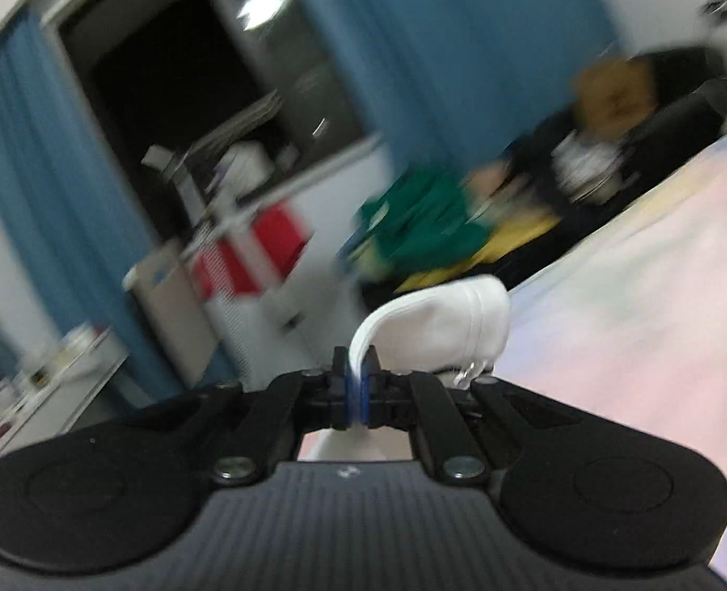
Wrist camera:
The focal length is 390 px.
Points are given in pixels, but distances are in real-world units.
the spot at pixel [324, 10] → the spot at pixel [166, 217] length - 1.32 m
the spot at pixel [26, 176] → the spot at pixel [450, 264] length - 2.23 m
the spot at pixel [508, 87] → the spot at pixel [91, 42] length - 2.15 m
